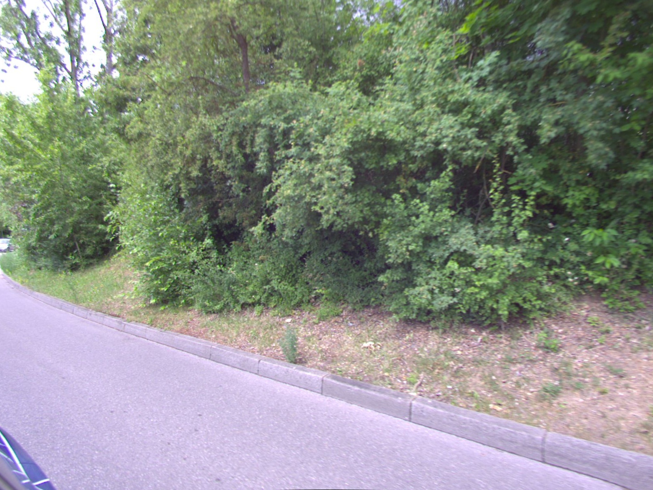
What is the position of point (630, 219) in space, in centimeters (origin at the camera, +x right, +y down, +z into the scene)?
(319, -26, 423)

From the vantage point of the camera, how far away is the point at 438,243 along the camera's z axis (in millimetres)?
4496

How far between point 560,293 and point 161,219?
23.0 ft

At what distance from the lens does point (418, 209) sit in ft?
15.0

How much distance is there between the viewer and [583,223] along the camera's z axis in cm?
437

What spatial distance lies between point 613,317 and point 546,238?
899mm

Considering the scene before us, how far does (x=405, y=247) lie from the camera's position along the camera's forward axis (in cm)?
446

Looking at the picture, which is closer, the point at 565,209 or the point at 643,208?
the point at 643,208

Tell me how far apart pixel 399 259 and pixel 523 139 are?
1.78 meters

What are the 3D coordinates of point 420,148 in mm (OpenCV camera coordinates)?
(1110, -1101, 4771)

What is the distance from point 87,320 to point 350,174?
7.37 meters

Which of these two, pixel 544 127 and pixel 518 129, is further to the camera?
pixel 544 127

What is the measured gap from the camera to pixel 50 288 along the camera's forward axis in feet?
42.2

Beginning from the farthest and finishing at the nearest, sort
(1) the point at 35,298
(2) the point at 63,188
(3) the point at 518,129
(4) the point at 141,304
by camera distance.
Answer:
1. (2) the point at 63,188
2. (1) the point at 35,298
3. (4) the point at 141,304
4. (3) the point at 518,129

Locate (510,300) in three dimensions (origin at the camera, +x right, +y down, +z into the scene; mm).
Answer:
(1893, 558, 4168)

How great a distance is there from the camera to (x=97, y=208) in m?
13.9

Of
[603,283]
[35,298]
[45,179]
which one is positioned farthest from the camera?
[45,179]

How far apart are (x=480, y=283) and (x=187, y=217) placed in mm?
5508

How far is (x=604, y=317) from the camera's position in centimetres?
378

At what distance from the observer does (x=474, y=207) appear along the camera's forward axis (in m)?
4.65

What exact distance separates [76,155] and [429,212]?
13.3m

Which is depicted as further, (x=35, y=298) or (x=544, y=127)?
(x=35, y=298)

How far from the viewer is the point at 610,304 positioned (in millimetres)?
3901
